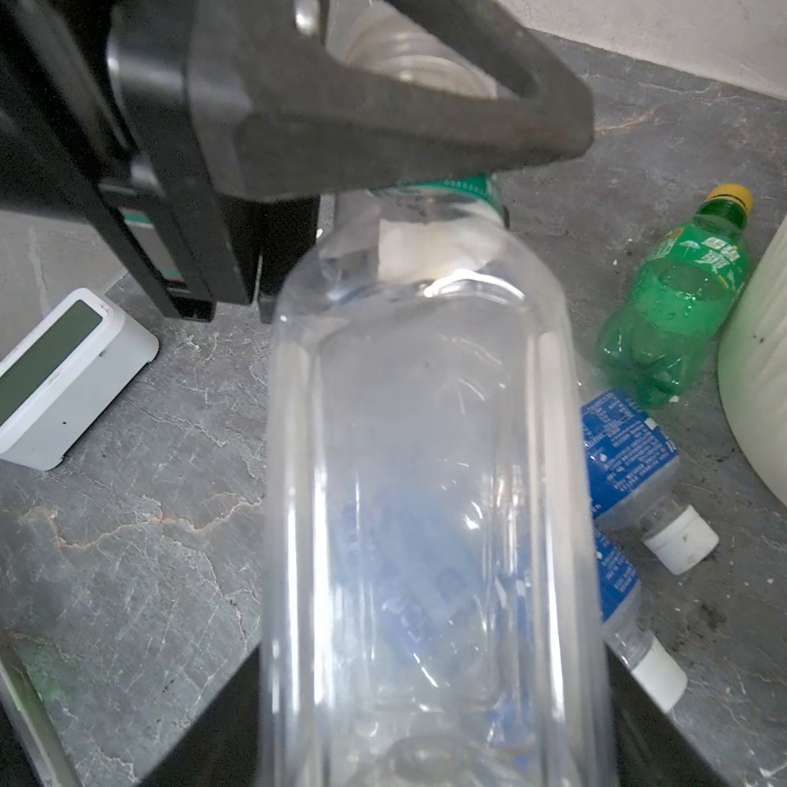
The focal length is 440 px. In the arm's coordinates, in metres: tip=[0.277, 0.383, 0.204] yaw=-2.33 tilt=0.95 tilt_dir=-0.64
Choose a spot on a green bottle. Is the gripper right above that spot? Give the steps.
Green bottle: pixel (656, 334)
Going straight down, the gripper lands at: (483, 637)
Error right in the image ~ 0.114 m
Error up in the image ~ 0.148 m
Image right, in the arm's axes = (cos(yaw), sin(yaw)) = (cos(-2.33), sin(-2.33)) = (-0.688, -0.725)
Image up, in the arm's axes = (-sin(yaw), cos(yaw)) = (0.725, -0.688)
Move = error right * image right + error up * image up = 0.114 * (-0.688, -0.725) + 0.148 * (0.725, -0.688) = (0.029, -0.184) m
New position = tip + move = (0.277, 0.383) + (0.029, -0.184) = (0.306, 0.199) m
Length of the move = sqrt(0.029**2 + (-0.184)**2) = 0.186 m
Lined up (within 0.02 m)? 0.186 >= 0.02, so no
